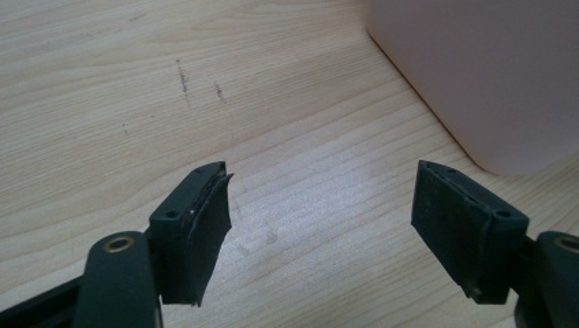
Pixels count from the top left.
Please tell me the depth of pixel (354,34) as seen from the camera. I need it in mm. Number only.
211
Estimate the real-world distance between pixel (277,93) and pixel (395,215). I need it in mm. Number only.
103
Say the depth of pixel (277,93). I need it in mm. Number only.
191
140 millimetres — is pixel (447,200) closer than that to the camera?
Yes
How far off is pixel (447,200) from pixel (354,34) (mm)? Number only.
163
